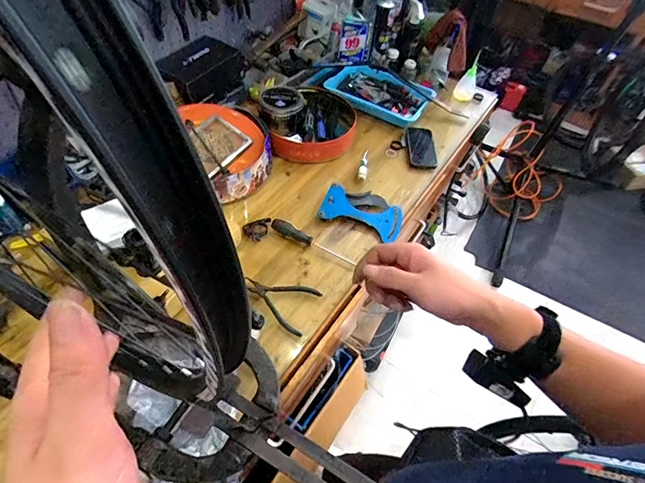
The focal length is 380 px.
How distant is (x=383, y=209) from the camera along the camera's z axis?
3.050 ft

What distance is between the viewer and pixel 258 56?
1.157 m

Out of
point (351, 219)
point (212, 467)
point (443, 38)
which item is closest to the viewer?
point (212, 467)

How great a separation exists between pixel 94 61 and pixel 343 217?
0.703m

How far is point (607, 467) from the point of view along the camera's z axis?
0.701 feet

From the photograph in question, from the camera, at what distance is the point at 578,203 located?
233.8 centimetres

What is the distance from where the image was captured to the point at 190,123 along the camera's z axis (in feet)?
3.018

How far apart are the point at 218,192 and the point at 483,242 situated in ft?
5.226

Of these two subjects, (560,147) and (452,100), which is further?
(560,147)

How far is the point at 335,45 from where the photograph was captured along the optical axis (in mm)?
1264

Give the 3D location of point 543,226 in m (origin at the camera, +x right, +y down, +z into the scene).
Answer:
(1.288, -0.087, 2.175)

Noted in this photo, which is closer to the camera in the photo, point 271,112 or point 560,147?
point 271,112

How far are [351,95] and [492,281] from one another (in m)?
1.222

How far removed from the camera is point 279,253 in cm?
84.3

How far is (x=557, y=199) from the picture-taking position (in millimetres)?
2260

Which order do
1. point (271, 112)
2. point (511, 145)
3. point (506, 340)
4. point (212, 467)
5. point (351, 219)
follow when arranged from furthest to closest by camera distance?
point (511, 145) > point (271, 112) > point (351, 219) > point (506, 340) > point (212, 467)

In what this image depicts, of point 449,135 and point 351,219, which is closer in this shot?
point 351,219

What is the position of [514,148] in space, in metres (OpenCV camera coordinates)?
(1.141, -0.556, 2.212)

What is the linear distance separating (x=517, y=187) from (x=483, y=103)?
35.09 inches

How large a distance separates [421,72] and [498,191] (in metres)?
1.245

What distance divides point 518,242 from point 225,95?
1744mm

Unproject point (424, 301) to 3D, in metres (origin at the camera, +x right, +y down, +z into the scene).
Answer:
(0.103, 0.060, 0.380)

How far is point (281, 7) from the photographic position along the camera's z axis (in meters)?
1.223
